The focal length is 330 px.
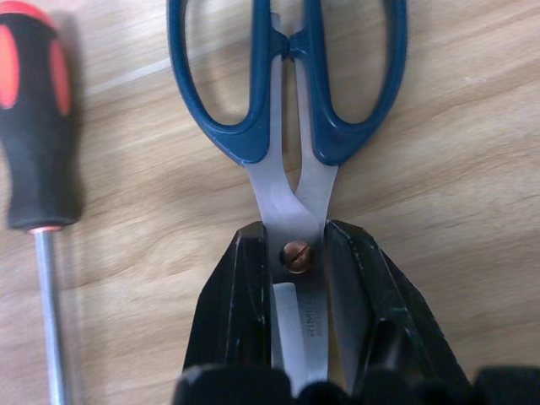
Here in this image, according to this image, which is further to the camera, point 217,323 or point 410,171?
point 410,171

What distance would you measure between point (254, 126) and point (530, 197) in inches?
3.53

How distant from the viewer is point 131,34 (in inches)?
5.31

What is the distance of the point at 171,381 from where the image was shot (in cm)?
11.4

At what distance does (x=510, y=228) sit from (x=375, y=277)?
62 mm

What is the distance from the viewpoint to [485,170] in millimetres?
106

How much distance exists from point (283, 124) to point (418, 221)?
55 mm

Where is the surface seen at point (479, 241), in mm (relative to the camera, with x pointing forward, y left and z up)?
(104, -66, -12)

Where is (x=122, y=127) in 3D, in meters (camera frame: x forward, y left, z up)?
(0.131, 0.059, 0.030)

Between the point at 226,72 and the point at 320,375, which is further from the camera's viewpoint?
the point at 226,72

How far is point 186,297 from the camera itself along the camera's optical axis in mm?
118

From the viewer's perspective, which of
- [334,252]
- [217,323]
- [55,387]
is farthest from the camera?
[55,387]

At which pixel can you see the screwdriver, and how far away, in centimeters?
(37,126), 11.9 centimeters

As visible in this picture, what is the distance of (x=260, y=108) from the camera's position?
10.4cm

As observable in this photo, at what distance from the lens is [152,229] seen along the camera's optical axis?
0.123 m

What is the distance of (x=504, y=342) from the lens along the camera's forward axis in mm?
98

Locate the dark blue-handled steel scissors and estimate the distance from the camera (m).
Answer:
(290,102), 0.117 m

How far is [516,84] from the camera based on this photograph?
0.354 feet

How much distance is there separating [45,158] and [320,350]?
117mm
